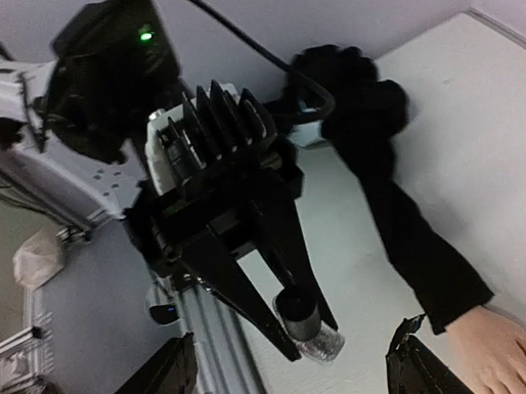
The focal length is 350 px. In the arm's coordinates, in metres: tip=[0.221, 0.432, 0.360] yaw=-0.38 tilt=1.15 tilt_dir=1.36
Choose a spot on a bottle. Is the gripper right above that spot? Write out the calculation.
Bottle: at (313, 337)
Where the gripper would land: (399, 385)
Gap right in the picture ≈ -0.011 m
Gap up in the picture ≈ 0.014 m
Picture right, in the arm's axes = (cos(yaw), sin(yaw)) = (cos(-0.38), sin(-0.38)) = (0.929, -0.371)
Picture up, in the arm's axes = (-sin(yaw), cos(yaw)) = (0.371, 0.929)
Move = gap right × picture right + gap up × picture up = -0.011 × (0.929, -0.371) + 0.014 × (0.371, 0.929) = (-0.005, 0.017) m
Goal = tip + move = (0.221, 0.432) + (-0.005, 0.017) = (0.216, 0.449) m
Distance to move = √((-0.005)² + 0.017²) = 0.018 m
Lined up (within 0.02 m)? 0.018 < 0.02, so yes
